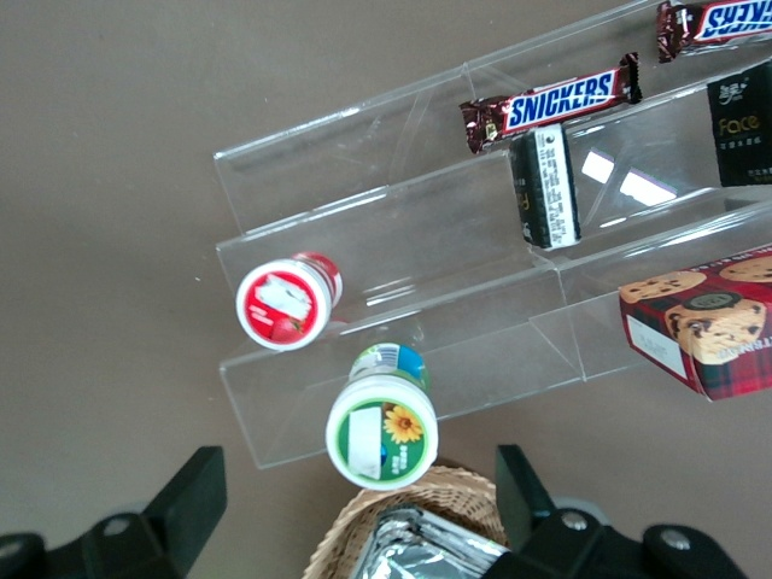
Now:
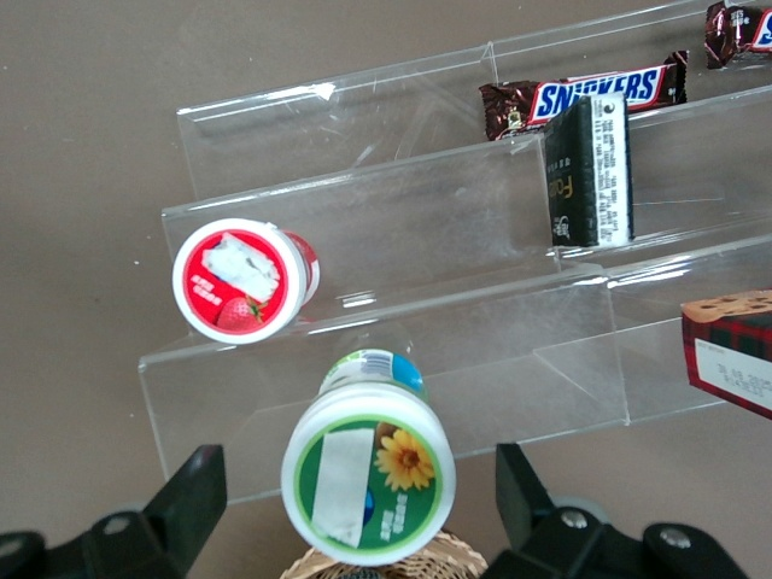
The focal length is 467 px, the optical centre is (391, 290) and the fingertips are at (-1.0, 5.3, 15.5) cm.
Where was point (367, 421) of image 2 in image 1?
[375, 402]
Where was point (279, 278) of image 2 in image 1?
[310, 302]
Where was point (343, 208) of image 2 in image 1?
[354, 228]
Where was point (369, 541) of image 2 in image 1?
[386, 475]
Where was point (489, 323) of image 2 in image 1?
[469, 316]
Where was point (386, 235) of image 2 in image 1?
[391, 246]
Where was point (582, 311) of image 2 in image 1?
[541, 299]
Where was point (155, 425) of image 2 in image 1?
[237, 409]
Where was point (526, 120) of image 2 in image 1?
[501, 129]
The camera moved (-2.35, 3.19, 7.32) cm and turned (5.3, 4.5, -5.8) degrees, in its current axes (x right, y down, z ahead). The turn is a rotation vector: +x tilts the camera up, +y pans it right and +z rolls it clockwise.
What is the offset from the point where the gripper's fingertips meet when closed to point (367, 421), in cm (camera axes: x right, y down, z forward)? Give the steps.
In image 1: (375, 402)
Lens distortion: small
Without the rotation = (375, 402) rotated by (-5.3, -4.5, 5.8) degrees = (323, 446)
Disparity in x = 323 - 367 = -44 px
Pixels from centre = 323 - 391 = -68 px
Depth = (focal length * move right - pixels from centre * move ahead) / disparity = (467 * (-2.35) - (-68) * 7.32) / (-44) = (-1097.45 - (-497.76)) / (-44) = -599.69 / (-44) = 13.6 cm
Right of the camera = (x - centre x) * depth / focal length = (367 - 391) * 13.6 / 467 = -0.7 cm
Down from the camera = (y - centre y) * depth / focal length = (421 - 290) * 13.6 / 467 = 3.8 cm
Offset = (right, down, depth) - fingertips = (-0.7, 3.8, 13.6) - (-1.0, 5.3, 15.5) = (0.3, -1.5, -1.9) cm
Between the fingers? maybe
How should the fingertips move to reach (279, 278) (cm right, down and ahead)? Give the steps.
In image 1: (310, 302)
Lens distortion: small
Without the rotation = (310, 302) rotated by (-5.3, -4.5, 5.8) degrees = (268, 336)
Disparity in y = 336 - 278 = 58 px
Pixels from centre = 336 - 290 = 46 px
Depth = (focal length * move down - pixels from centre * move ahead) / disparity = (467 * 3.19 - 46 * 7.32) / 58 = (1489.73 - 336.72) / 58 = 1153.01 / 58 = 19.9 cm
Right of the camera = (x - centre x) * depth / focal length = (279 - 391) * 19.9 / 467 = -4.8 cm
Down from the camera = (y - centre y) * depth / focal length = (278 - 290) * 19.9 / 467 = -0.5 cm
Offset = (right, down, depth) - fingertips = (-4.8, -0.5, 19.9) - (-1.0, 5.3, 15.5) = (-3.8, -5.8, 4.4) cm
Between the fingers? no
